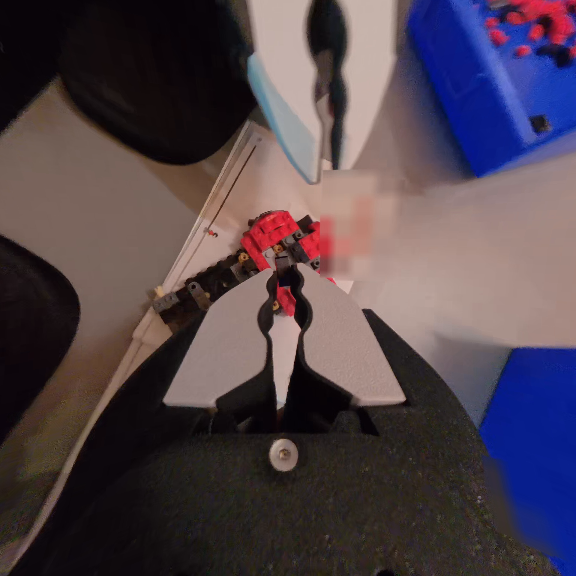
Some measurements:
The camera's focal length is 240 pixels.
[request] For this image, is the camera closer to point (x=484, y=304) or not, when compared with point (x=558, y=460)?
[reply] No
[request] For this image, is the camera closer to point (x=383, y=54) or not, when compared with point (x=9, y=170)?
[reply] Yes
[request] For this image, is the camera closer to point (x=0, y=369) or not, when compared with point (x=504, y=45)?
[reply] Yes
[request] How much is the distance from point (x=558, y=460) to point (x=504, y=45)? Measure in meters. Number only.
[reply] 0.352
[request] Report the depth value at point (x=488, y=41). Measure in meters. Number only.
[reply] 0.167
